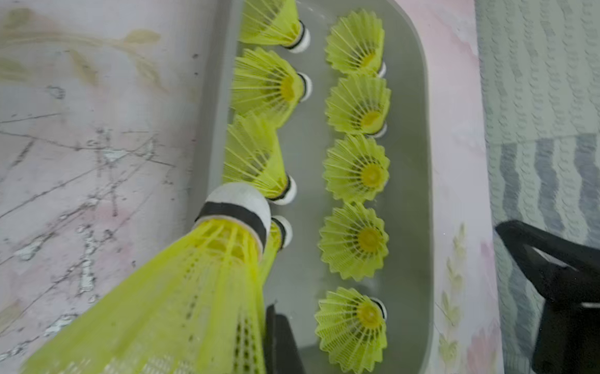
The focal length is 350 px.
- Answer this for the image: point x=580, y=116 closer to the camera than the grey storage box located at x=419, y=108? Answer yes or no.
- no
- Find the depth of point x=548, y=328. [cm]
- about 27 cm
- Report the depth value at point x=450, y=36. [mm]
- about 598 mm
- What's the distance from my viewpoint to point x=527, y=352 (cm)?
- about 69 cm
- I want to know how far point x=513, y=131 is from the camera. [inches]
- about 28 in
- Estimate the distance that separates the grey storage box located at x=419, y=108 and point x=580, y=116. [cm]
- about 42 cm
